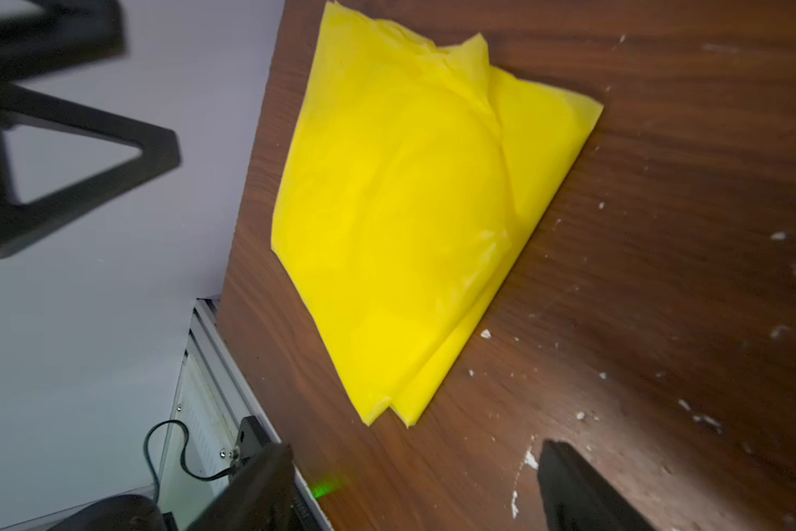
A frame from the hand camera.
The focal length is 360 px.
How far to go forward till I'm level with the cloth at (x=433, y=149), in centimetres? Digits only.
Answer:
13.1
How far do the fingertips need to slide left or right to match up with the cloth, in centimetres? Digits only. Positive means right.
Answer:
1.5
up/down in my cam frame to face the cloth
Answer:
up
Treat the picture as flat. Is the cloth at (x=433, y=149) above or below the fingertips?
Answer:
above
